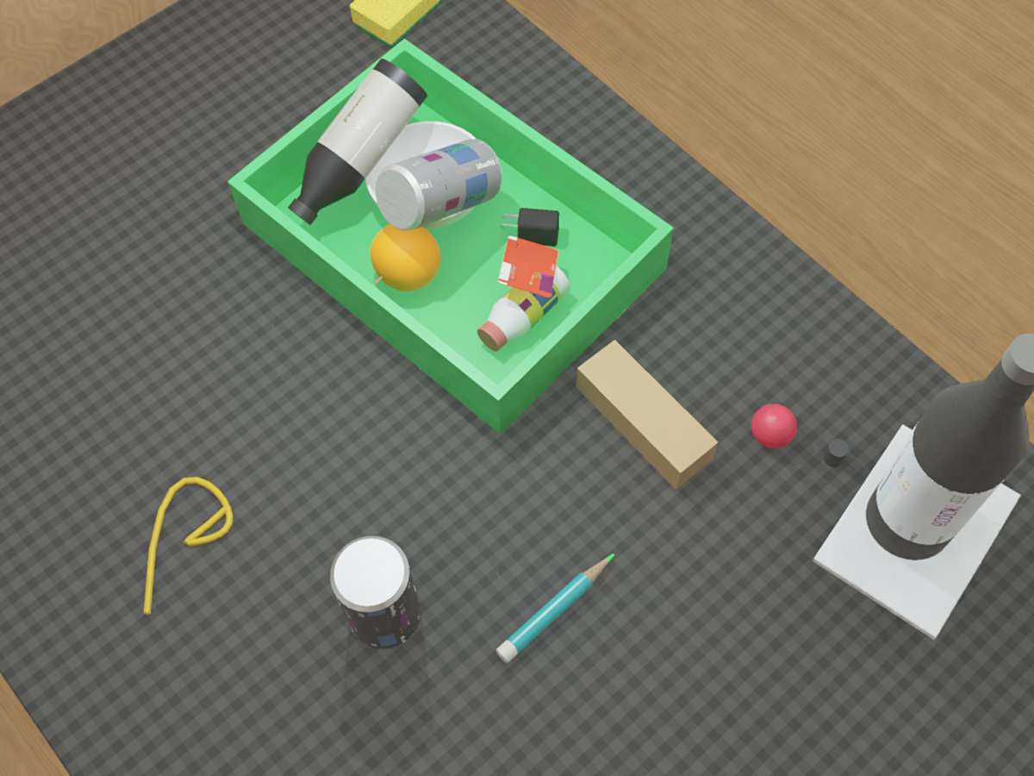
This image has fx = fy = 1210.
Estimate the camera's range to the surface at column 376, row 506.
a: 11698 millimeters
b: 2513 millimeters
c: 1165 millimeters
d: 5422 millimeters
c
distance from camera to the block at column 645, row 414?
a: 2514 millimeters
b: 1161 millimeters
b
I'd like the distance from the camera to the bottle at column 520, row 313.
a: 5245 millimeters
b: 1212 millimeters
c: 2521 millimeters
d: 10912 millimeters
b
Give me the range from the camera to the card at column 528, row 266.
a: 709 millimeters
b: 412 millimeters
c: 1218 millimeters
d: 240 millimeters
c
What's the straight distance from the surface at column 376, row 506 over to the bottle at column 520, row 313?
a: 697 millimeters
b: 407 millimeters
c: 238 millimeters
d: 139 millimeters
c
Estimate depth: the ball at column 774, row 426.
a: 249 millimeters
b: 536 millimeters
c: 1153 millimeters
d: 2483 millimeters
c
